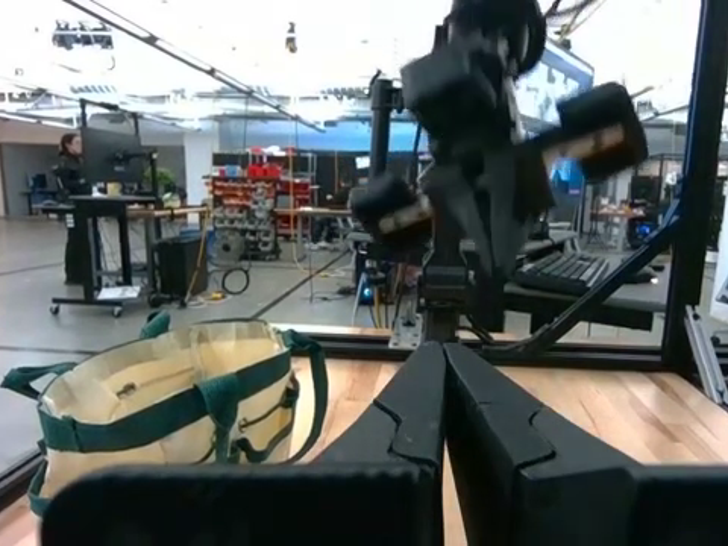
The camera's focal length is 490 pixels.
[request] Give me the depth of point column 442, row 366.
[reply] about 9.1 cm
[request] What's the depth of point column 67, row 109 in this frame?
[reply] about 463.5 cm
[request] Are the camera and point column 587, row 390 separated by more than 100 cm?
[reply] no
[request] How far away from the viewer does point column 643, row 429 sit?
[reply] about 53.1 cm
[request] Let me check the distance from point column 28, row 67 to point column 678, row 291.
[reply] about 537.3 cm
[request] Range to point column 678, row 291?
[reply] about 69.7 cm
